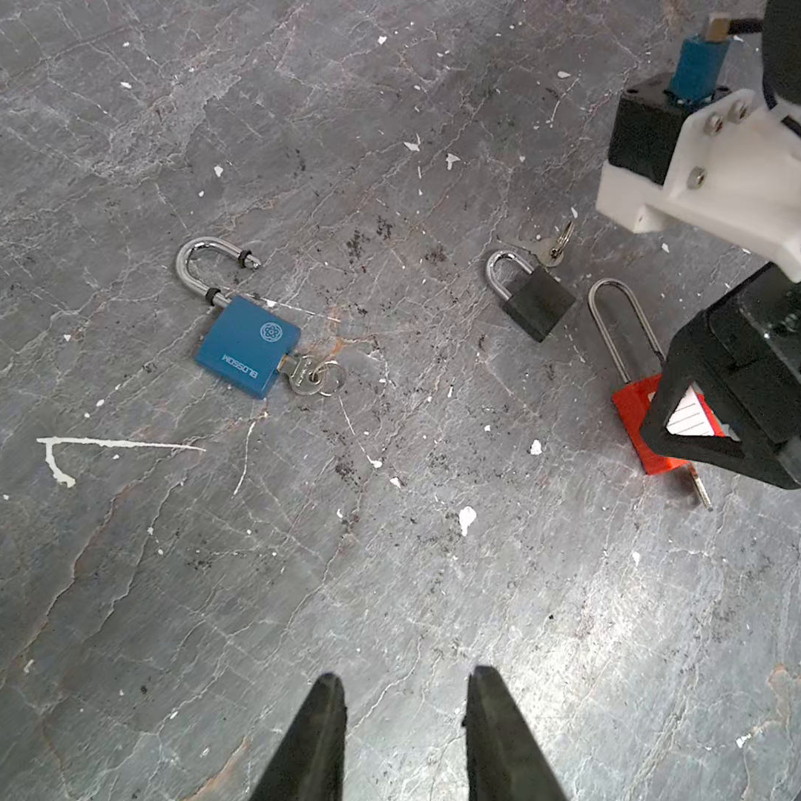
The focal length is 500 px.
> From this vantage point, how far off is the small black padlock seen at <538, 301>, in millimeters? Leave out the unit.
270
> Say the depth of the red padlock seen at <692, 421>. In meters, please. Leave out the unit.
0.243
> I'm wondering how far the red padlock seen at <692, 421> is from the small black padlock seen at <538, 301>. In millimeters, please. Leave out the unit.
95
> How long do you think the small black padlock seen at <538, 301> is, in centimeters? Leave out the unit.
5.3
